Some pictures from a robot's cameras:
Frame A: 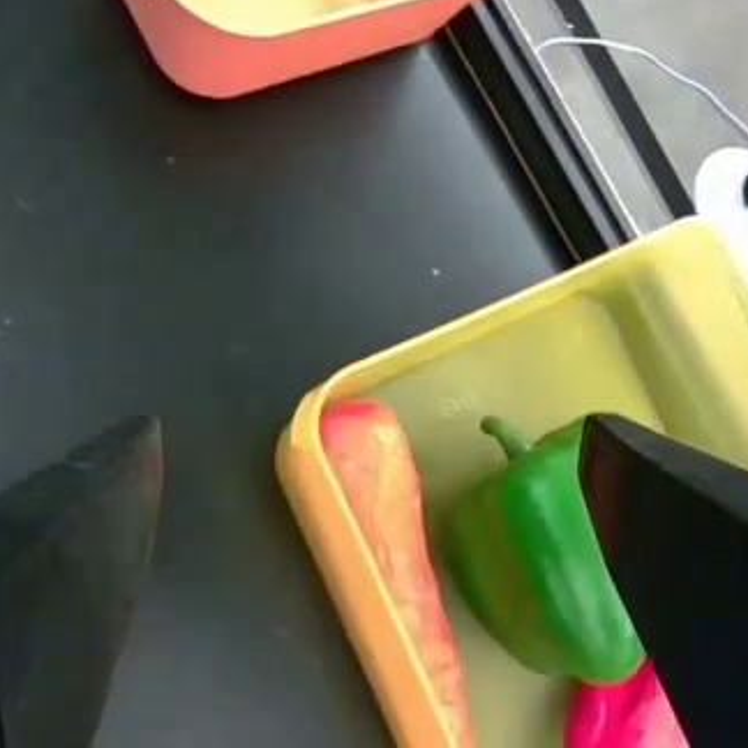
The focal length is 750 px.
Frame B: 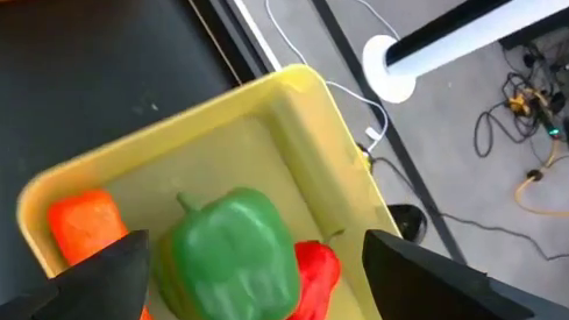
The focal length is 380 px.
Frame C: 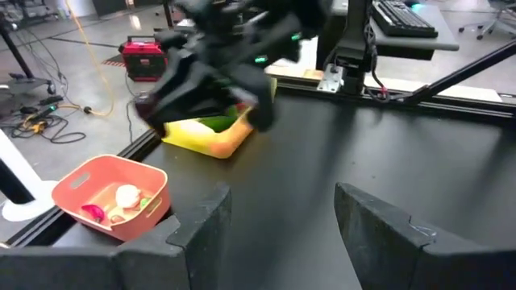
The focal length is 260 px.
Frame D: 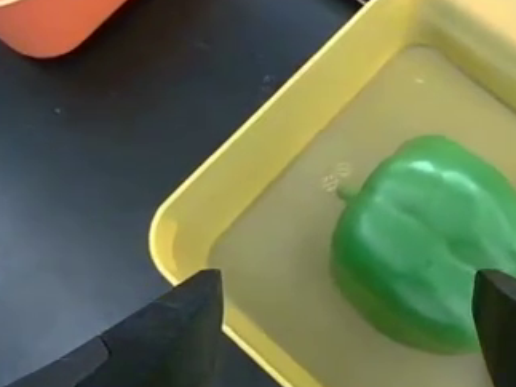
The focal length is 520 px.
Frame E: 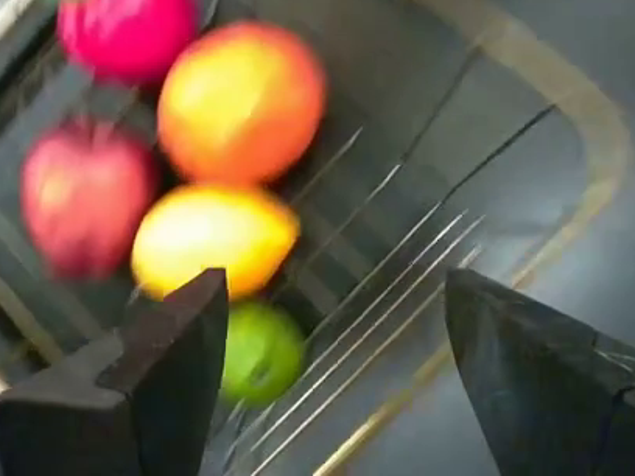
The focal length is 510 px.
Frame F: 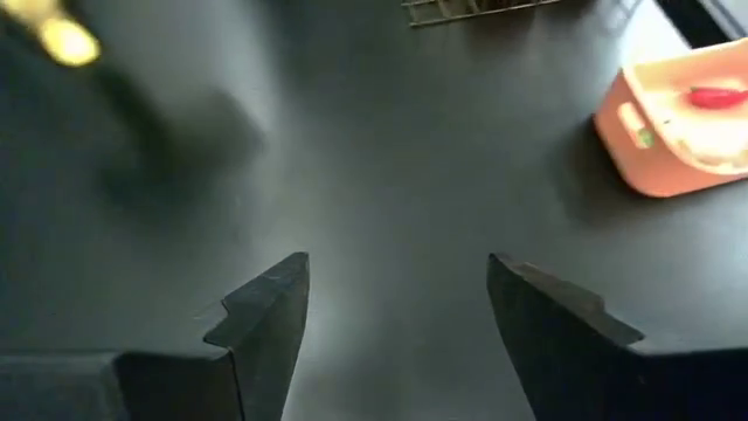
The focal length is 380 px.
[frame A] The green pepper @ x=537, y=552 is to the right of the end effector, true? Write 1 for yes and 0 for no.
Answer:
1
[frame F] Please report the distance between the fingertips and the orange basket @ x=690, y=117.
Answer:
0.317 metres
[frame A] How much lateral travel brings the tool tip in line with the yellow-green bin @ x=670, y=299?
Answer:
Right: 0.132 metres
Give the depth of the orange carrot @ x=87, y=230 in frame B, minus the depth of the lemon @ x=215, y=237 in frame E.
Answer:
-0.038 metres
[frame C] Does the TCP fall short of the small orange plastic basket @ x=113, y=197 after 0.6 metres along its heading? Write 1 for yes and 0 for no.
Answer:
0
